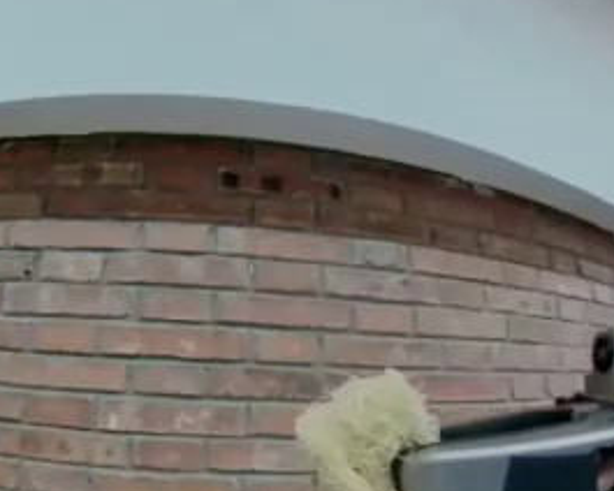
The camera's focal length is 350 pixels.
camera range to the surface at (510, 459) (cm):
11.1
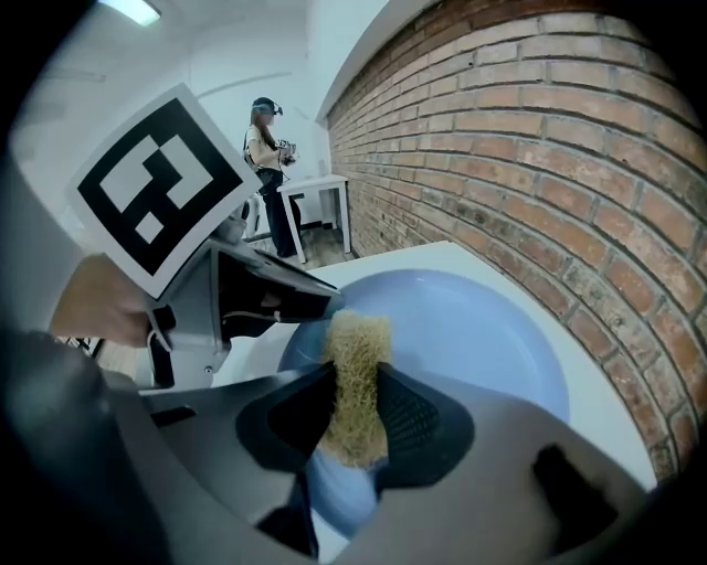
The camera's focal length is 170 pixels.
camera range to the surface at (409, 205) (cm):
63.4
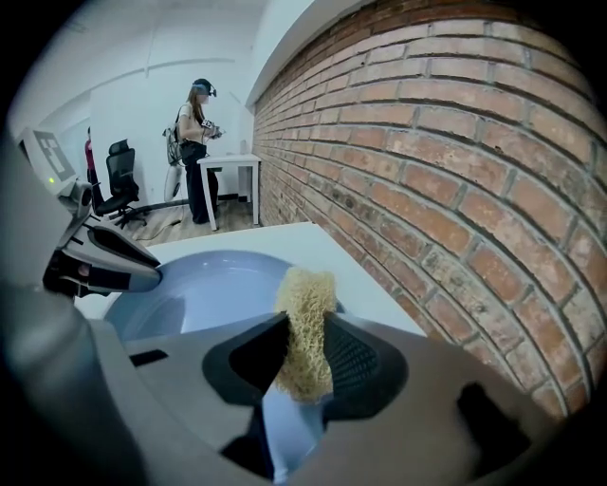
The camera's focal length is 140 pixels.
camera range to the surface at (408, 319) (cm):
15.9
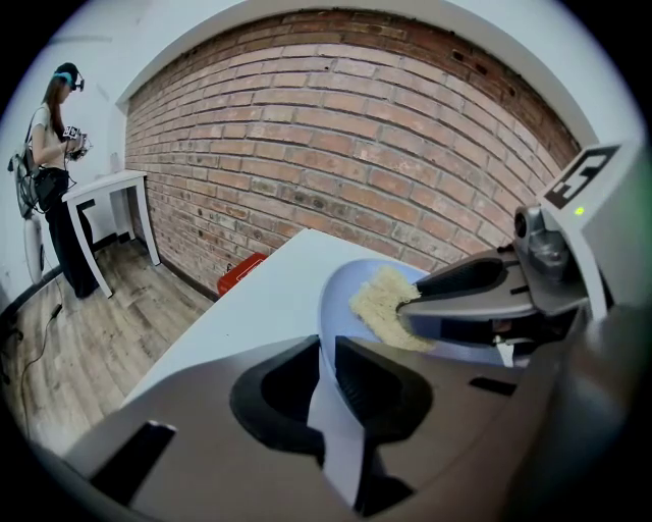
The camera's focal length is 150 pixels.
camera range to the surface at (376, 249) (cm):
46.3
